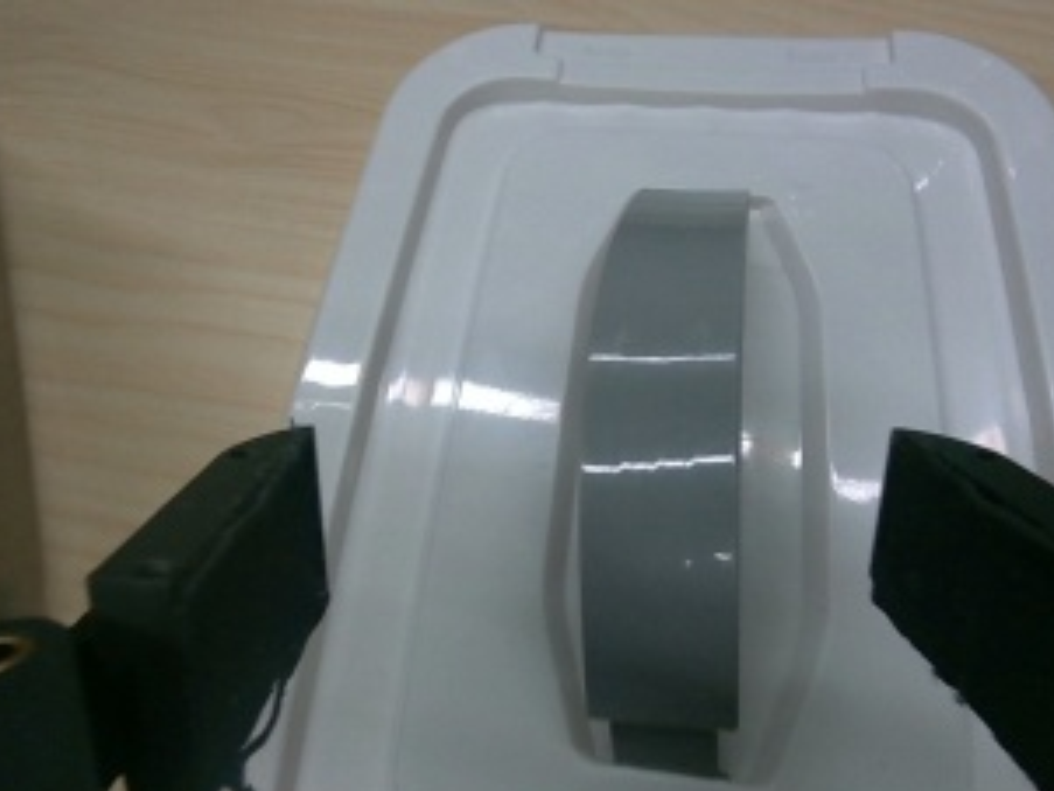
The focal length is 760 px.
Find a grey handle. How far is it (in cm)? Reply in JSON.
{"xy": [667, 474], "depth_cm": 12.2}
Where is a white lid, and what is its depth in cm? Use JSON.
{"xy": [491, 229], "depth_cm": 19.4}
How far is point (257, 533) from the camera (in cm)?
7.6
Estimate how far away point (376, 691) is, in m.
0.15
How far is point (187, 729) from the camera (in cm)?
6.5
